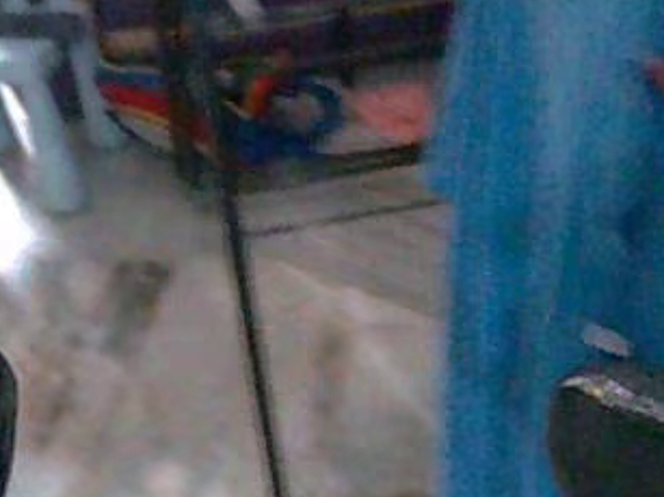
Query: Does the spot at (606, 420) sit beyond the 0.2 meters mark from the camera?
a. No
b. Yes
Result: a.
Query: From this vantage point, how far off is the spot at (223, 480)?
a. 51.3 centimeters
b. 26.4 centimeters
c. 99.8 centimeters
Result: c.
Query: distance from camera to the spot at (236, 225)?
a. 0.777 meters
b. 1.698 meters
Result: a.
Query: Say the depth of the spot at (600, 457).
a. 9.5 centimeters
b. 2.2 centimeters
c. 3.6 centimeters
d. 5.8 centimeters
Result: a.
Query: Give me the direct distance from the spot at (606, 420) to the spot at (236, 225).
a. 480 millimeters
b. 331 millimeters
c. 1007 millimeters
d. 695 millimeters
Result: d.
